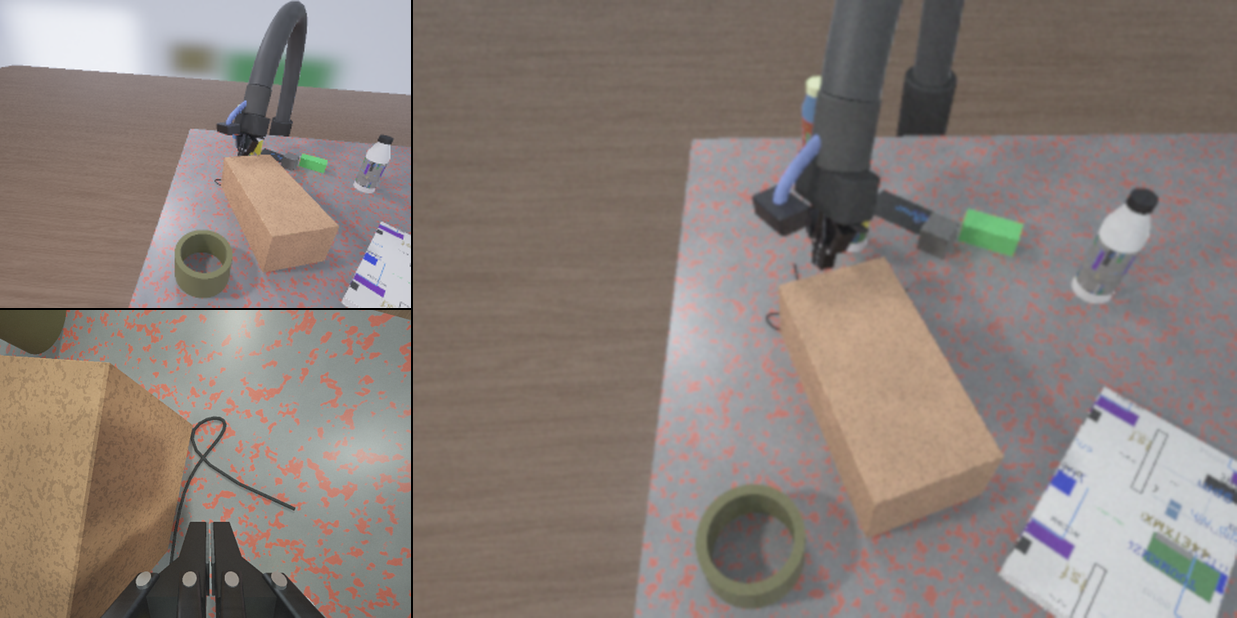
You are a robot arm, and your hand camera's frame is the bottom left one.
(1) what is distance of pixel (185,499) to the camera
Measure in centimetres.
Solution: 14 cm
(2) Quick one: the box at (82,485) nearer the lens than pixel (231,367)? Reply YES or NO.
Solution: YES
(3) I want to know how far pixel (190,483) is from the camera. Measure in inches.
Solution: 5 in
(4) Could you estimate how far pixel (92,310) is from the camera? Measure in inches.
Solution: 6 in
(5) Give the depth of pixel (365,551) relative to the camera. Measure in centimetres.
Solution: 10 cm
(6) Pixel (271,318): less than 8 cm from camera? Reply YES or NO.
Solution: NO
